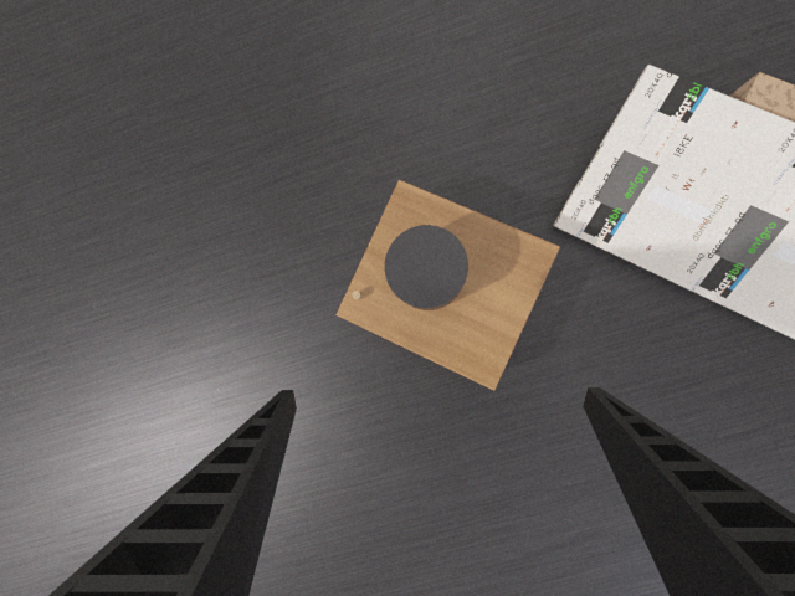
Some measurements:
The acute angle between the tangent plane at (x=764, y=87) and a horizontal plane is 0°.
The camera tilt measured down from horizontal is 82°.
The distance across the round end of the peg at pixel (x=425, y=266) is 38 millimetres.
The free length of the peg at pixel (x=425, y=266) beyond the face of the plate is 32 millimetres.
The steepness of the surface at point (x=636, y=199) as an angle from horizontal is 21°.
